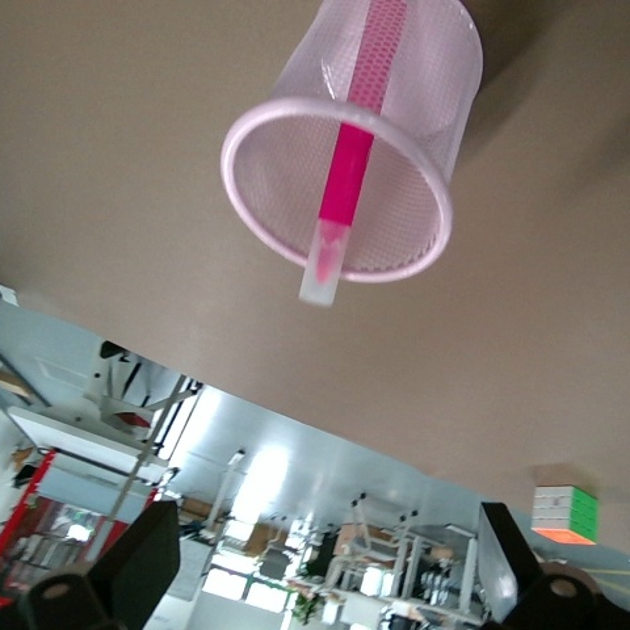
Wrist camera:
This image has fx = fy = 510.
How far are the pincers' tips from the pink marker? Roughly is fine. My estimate: 11 cm.
